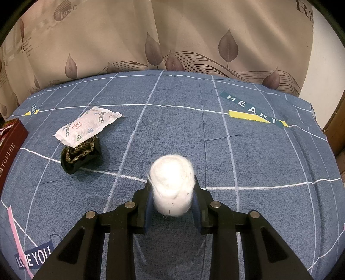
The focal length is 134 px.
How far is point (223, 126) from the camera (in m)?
0.170
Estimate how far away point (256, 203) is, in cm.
10.2
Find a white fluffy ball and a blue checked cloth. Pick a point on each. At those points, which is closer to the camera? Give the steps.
White fluffy ball: at (171, 185), depth ≈ 9.5 cm
Blue checked cloth: at (259, 155), depth ≈ 13.9 cm
Comparison: 9.5 < 13.9
Answer: white fluffy ball
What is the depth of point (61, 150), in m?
0.148
